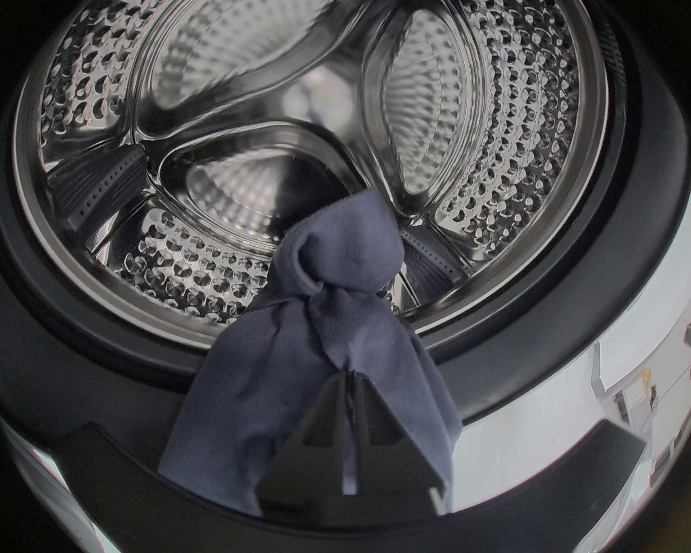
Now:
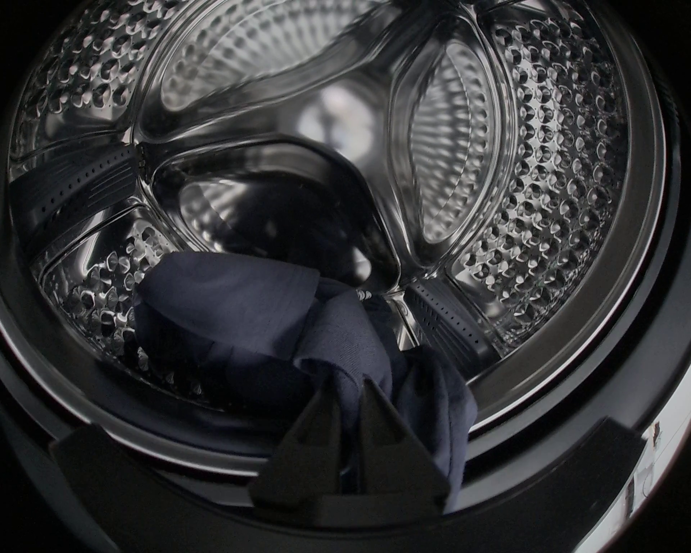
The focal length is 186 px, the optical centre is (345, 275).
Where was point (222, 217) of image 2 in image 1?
[226, 193]
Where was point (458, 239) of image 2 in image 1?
[438, 189]
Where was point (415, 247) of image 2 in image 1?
[398, 199]
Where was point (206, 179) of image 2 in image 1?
[206, 163]
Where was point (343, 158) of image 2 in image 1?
[324, 130]
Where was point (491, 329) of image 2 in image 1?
[466, 264]
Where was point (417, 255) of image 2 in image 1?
[400, 206]
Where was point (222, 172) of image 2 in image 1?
[220, 156]
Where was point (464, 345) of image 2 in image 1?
[441, 275]
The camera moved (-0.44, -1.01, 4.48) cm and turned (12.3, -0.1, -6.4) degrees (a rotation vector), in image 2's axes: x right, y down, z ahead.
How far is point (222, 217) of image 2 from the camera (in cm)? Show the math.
In image 1: (226, 193)
Lens distortion: too large to triangulate
Depth by eye ~ 21.5 cm
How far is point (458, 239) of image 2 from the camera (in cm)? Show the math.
In image 1: (438, 189)
Lens distortion: too large to triangulate
Depth by eye ~ 26.4 cm
